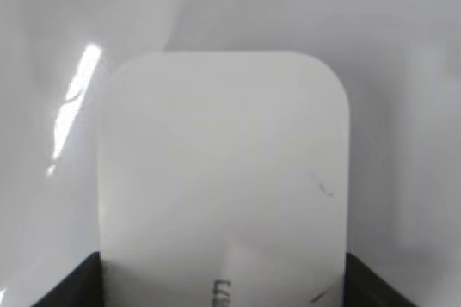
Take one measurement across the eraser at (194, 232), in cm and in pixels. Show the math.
Physical span ≈ 6.0 cm
Edge pixels: (101, 232), (346, 232)
Apparent span = 346 - 101 = 245 px
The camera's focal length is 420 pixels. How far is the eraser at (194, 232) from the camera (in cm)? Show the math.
Distance from the camera = focal length × physical span / apparent span = 420 × 6.0 / 245 = 10.3 cm
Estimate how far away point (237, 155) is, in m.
0.101
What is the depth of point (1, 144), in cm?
15.0
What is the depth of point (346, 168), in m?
0.101
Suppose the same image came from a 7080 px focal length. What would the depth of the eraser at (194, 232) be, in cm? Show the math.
Distance from the camera = focal length × physical span / apparent span = 7080 × 6.0 / 245 = 173.4 cm
